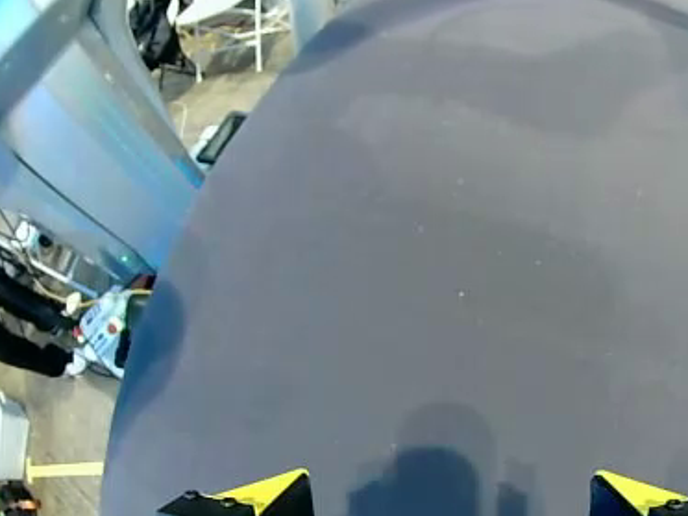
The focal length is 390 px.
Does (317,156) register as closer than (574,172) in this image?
No

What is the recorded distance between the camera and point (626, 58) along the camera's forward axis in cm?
37.9

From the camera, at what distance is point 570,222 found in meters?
0.29

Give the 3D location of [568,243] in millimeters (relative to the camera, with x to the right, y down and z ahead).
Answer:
(182, -18, 283)

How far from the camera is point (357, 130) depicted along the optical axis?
39.5 cm

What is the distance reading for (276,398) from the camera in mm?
292

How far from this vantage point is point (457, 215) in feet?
1.05

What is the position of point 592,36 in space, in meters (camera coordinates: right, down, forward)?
(0.313, -0.344, 0.411)

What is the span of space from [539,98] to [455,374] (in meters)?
0.31

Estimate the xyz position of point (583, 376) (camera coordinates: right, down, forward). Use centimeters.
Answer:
(17.3, 8.3, 23.4)

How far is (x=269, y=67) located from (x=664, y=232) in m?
2.00

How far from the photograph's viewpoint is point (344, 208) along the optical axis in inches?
13.88

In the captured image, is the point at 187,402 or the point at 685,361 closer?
the point at 685,361

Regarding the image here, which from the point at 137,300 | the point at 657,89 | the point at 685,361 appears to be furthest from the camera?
the point at 137,300

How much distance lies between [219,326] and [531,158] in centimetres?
32.3

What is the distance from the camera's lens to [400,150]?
0.37 meters

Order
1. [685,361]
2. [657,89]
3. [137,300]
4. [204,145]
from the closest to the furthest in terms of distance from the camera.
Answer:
[685,361]
[657,89]
[137,300]
[204,145]

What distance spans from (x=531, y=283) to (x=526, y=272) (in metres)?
0.01

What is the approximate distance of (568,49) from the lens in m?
0.40

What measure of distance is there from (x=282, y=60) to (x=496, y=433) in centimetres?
205.6

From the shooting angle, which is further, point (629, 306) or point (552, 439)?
point (629, 306)

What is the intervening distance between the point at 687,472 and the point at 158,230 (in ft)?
2.89

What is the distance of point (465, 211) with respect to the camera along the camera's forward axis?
320 mm
